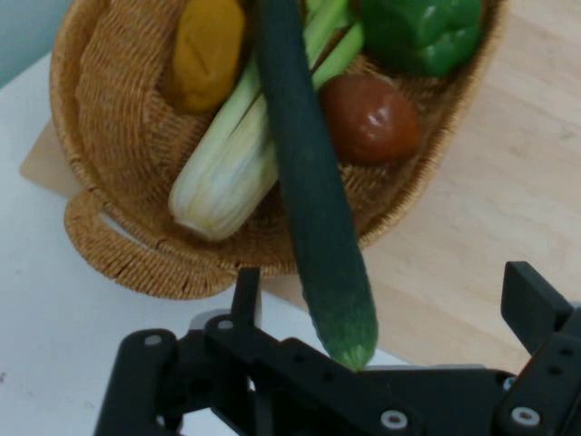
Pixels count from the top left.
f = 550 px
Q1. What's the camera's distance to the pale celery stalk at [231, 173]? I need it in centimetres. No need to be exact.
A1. 37 centimetres

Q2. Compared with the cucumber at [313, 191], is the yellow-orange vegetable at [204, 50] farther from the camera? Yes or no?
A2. yes

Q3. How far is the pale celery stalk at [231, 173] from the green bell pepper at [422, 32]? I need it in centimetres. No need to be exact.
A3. 16 centimetres

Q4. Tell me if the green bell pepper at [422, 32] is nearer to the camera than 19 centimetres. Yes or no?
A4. no

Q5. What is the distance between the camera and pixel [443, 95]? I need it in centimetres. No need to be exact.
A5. 41 centimetres

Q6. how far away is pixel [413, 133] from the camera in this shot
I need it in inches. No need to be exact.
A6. 15 inches

